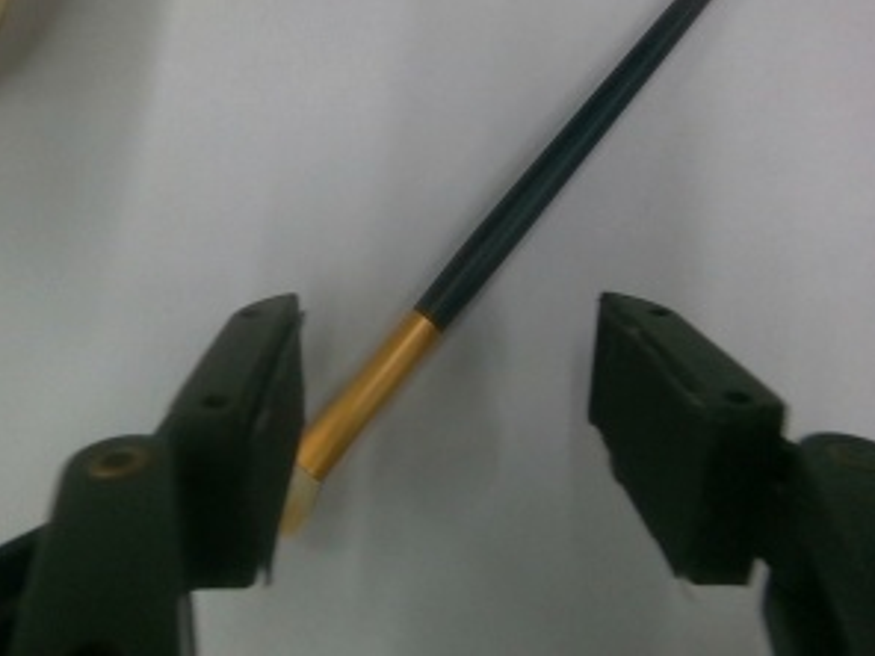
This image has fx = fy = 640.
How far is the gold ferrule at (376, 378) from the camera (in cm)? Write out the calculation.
Real size ≈ 3.6 cm
Endpoints: (303, 469), (424, 320)
Size in the image = √((424 − 303)² + (469 − 320)²) = 192 px
Distance from the camera = focal length × real size ÷ size in the image = 640 × 3.6 ÷ 192 = 12.0 cm
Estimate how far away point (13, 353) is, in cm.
12.3
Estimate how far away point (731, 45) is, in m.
0.135
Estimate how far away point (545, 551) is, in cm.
12.8
